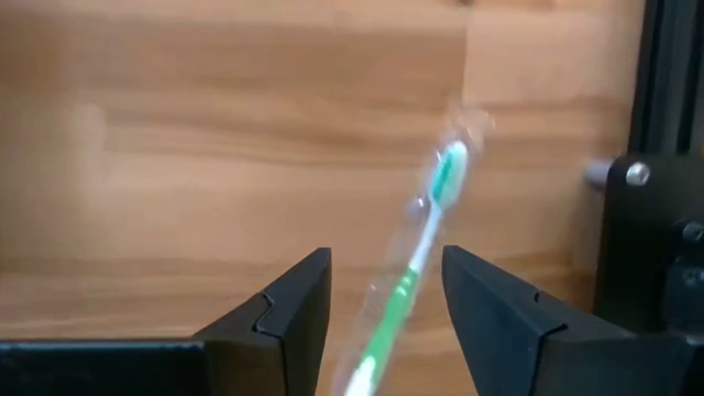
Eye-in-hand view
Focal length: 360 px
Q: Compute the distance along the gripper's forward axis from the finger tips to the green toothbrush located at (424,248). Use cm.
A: about 6.4cm
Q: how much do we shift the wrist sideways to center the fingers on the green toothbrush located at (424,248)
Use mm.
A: 22mm to the right
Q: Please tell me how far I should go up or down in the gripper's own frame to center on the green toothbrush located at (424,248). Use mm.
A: 32mm down
